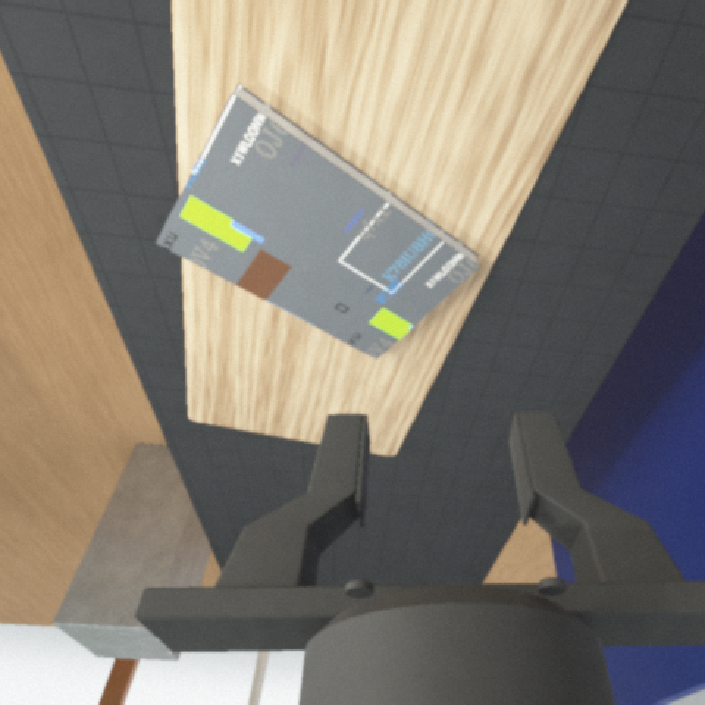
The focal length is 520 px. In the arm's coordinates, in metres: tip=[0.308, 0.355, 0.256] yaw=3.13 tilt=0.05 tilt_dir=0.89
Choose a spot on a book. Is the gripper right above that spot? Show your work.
Book: pixel (310, 231)
Where the gripper would land: (436, 66)
Offset right in the picture ≈ -0.098 m
Offset up in the picture ≈ -0.115 m
Picture right, in the arm's axes = (cos(yaw), sin(yaw)) = (cos(3.13), sin(3.13)) = (-1.000, 0.012)
Picture up, in the arm's axes = (-sin(yaw), cos(yaw)) = (-0.012, -1.000)
Move = offset right × picture right + offset up × picture up = -0.098 × (-1.000, 0.012) + (-0.115) × (-0.012, -1.000) = (0.099, 0.114) m
New position = tip + move = (0.308, 0.355) + (0.099, 0.114) = (0.407, 0.469) m
Distance to move = √(0.099² + 0.114²) = 0.151 m
Lined up (within 0.02 m)? 0.151 ≥ 0.02, so no
